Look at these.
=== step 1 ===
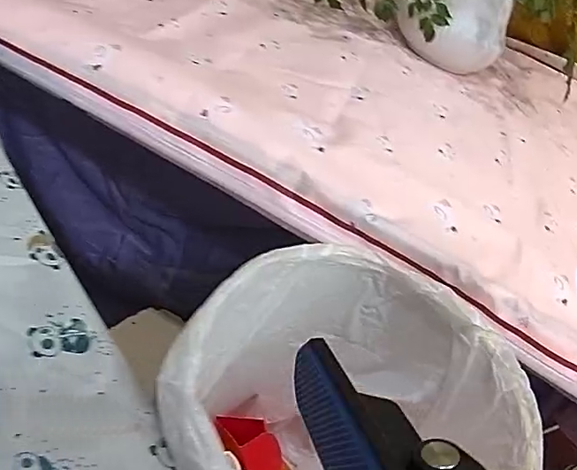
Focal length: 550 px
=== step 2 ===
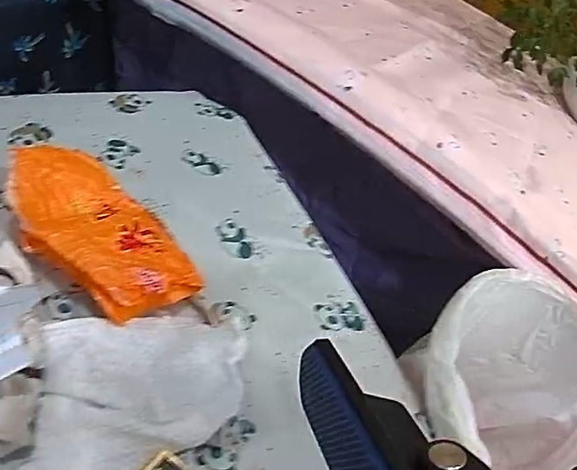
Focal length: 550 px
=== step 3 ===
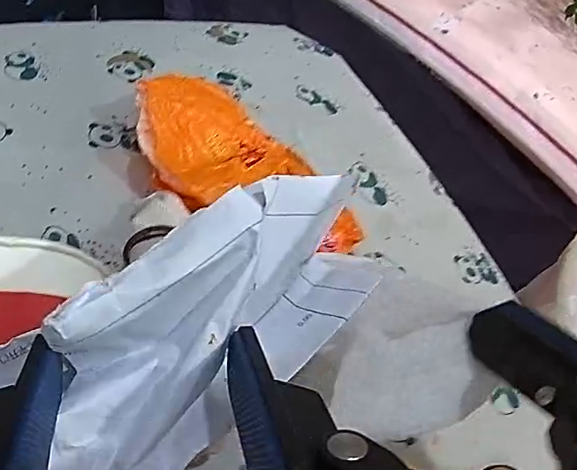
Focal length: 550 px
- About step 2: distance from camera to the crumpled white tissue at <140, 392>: 243 millimetres
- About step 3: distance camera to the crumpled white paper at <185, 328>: 115 millimetres
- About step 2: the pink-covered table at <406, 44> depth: 668 millimetres
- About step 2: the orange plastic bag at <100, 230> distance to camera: 286 millimetres
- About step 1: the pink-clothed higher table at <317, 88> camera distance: 522 millimetres
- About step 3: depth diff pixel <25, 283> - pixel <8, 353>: 63 millimetres
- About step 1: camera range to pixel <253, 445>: 439 millimetres
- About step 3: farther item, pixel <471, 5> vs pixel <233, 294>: Pixel <471, 5>
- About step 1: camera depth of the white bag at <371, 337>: 432 millimetres
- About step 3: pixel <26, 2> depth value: 539 millimetres
